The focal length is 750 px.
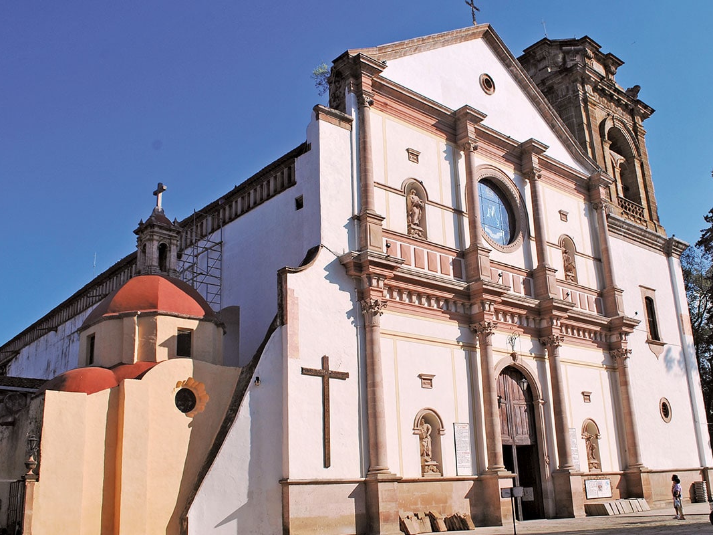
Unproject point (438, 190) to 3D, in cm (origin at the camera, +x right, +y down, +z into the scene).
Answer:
(233, -218, 2125)

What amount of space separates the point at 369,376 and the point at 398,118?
753 cm

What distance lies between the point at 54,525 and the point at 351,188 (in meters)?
10.0

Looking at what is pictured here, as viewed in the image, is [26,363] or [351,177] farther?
[26,363]

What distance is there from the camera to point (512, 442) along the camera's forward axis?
2070 cm

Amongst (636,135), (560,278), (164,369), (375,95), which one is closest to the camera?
(164,369)

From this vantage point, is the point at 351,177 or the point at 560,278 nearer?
the point at 351,177

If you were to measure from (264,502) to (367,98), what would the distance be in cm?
1051

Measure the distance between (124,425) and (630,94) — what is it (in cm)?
2592

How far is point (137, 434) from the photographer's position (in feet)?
52.4

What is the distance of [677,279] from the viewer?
29.7 meters

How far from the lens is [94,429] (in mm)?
15831

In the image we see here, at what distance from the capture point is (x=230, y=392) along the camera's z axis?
57.7ft

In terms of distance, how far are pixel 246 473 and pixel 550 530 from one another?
6.82m

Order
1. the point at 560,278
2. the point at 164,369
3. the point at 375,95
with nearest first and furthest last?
the point at 164,369
the point at 375,95
the point at 560,278

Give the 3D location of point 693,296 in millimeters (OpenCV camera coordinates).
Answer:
(19605, 1692, 43429)

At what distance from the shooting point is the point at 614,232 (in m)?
27.4

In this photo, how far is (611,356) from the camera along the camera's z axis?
24944 millimetres

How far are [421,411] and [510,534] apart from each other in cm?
372

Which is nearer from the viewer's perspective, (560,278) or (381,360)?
(381,360)

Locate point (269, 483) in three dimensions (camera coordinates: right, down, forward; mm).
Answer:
(-1814, 4503, 15766)

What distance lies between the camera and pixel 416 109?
21.3m

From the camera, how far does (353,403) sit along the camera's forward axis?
681 inches
